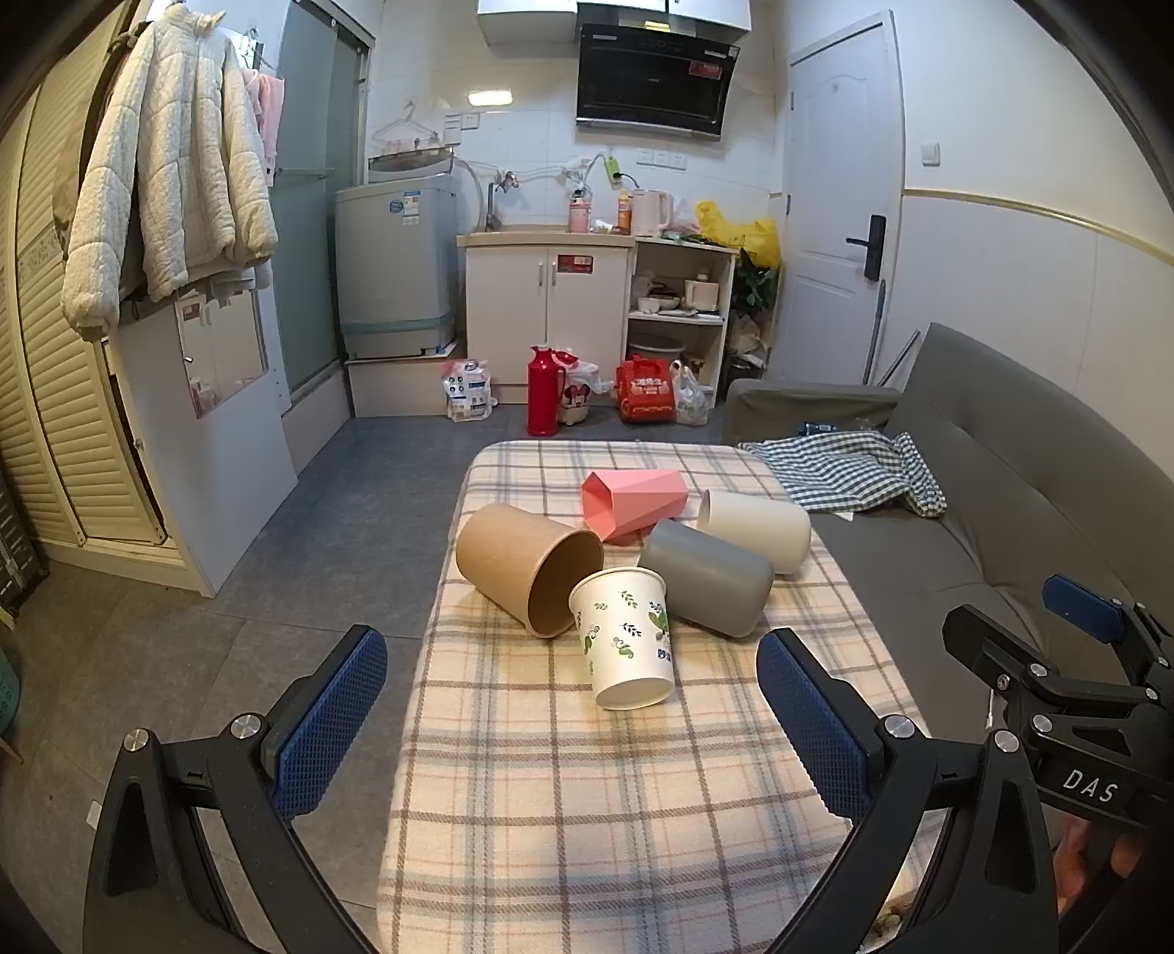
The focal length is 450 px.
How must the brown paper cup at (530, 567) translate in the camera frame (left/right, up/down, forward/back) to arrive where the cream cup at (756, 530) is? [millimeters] 193mm to the right, 18mm up, 78mm forward
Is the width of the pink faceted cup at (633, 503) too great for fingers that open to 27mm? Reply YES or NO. YES
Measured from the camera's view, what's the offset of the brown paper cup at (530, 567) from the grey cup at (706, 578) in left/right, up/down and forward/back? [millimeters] 129mm to the left, 14mm up, 26mm back
